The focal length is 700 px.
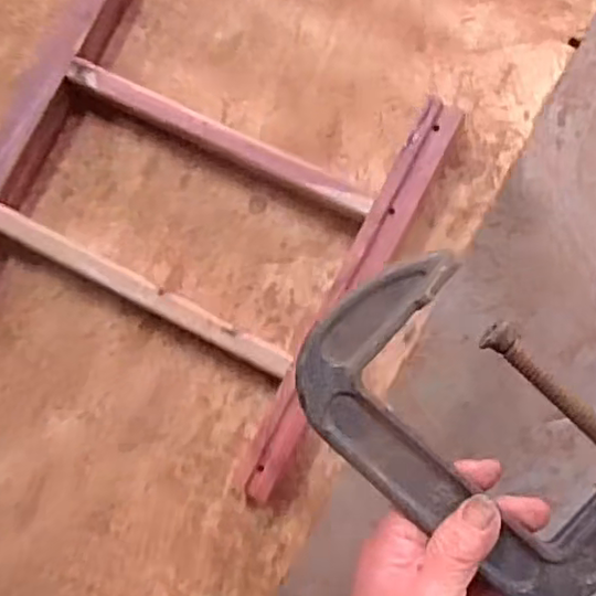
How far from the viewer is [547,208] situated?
123.6cm

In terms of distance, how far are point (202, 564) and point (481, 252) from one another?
872mm

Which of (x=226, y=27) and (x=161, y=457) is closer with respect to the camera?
(x=161, y=457)

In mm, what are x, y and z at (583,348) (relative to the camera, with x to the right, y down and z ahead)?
(508, 90, 1203)

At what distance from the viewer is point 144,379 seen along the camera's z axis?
1.890 feet

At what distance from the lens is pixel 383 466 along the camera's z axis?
0.363 m

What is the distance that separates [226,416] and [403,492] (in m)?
0.229

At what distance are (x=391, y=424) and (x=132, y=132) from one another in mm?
371

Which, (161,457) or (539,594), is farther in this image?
(161,457)

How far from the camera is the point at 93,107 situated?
61.6 centimetres

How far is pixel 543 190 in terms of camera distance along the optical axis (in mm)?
1241

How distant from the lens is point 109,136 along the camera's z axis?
621mm

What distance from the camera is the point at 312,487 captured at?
1.768ft

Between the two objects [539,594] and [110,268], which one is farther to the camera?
[110,268]

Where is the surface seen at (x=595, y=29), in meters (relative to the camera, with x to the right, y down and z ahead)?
(0.531, -0.476, 1.224)

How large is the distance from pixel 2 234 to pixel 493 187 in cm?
40.2

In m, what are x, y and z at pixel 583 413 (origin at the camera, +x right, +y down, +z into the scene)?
(0.153, 0.062, 0.361)

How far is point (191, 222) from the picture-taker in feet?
1.943

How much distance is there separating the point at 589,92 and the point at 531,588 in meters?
1.096

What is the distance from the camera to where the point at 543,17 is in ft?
1.810

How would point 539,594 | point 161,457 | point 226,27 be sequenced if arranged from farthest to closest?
point 226,27, point 161,457, point 539,594

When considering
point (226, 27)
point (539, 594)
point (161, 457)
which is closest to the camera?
point (539, 594)

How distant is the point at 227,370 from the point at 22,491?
19.2cm
